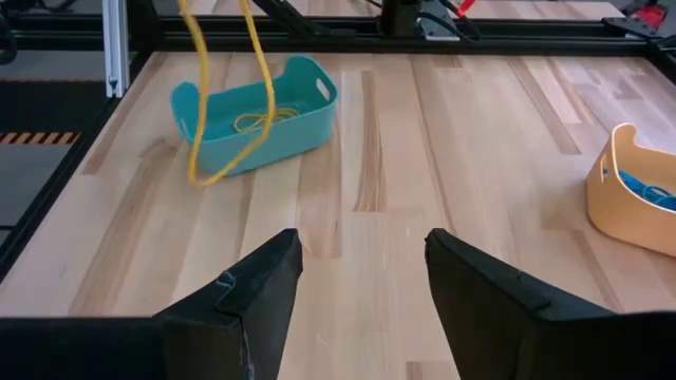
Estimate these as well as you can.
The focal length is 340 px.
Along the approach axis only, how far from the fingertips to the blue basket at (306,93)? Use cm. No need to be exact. around 31 cm
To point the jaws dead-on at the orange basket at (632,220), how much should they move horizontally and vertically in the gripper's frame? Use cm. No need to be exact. right: 23 cm, then down: 7 cm
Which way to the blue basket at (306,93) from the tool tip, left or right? left
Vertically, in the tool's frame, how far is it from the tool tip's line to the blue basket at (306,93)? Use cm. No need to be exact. up: 2 cm
